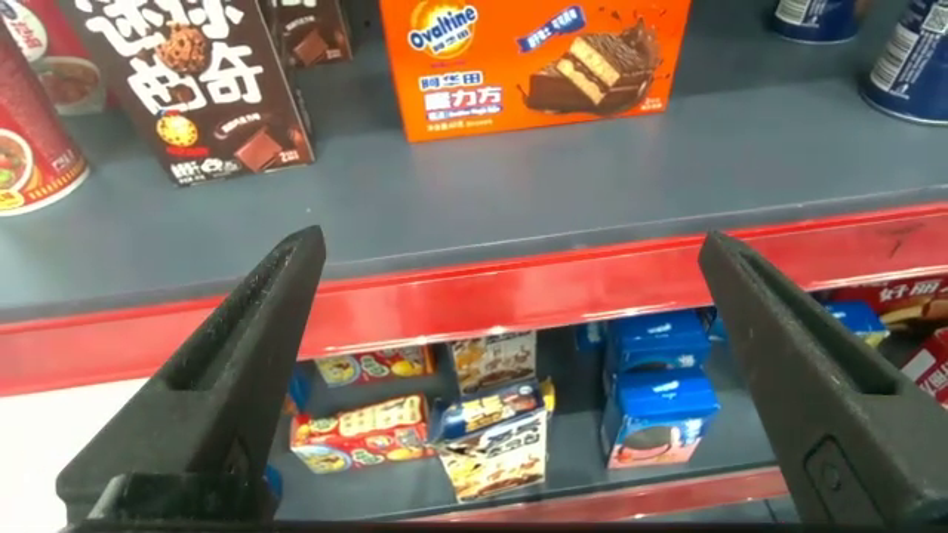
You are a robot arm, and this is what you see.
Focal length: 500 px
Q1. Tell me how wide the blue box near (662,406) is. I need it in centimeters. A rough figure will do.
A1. 12cm

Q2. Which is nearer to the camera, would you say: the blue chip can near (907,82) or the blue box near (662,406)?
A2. the blue chip can

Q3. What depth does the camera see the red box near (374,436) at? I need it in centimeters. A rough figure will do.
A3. 54cm

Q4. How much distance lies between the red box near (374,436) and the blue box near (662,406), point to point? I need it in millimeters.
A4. 309mm

